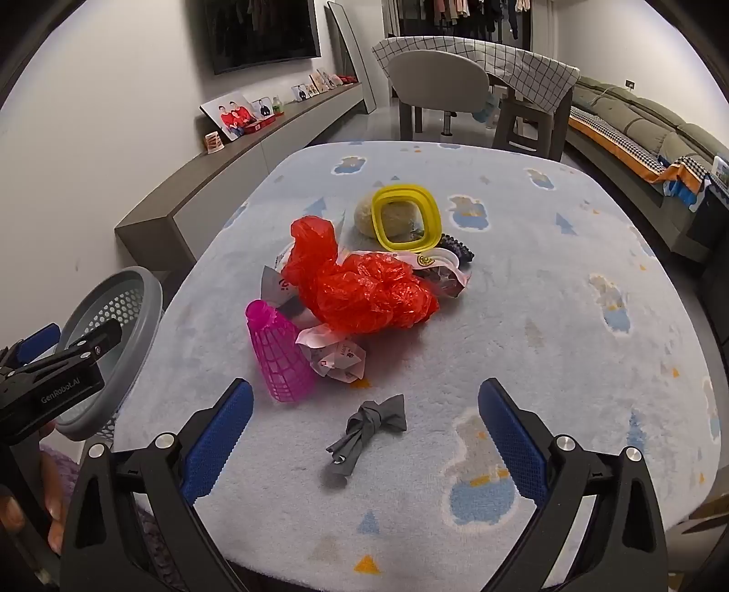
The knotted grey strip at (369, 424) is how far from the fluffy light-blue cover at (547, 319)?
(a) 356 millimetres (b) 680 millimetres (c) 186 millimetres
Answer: c
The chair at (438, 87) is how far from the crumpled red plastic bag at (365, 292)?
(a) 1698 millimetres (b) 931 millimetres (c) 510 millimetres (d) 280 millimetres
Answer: b
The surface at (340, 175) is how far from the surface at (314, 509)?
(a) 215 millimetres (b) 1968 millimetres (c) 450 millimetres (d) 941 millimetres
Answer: c
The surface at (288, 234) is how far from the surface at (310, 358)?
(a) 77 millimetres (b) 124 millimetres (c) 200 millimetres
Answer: c
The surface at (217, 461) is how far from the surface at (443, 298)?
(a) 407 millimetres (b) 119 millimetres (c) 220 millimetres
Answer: c
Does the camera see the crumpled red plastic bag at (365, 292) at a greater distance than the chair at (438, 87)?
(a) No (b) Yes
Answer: a
